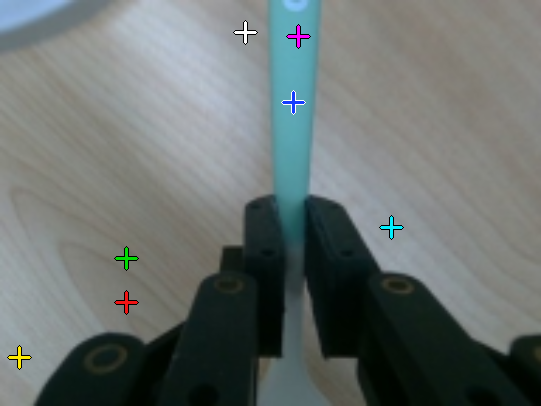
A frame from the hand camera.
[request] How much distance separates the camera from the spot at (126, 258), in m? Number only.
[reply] 0.143
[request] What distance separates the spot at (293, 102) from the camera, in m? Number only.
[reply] 0.083
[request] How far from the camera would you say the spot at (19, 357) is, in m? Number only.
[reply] 0.139
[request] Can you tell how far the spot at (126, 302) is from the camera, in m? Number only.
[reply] 0.142
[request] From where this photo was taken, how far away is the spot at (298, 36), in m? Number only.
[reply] 0.075
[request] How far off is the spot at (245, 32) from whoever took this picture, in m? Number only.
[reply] 0.148
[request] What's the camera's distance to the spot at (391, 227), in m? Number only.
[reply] 0.149
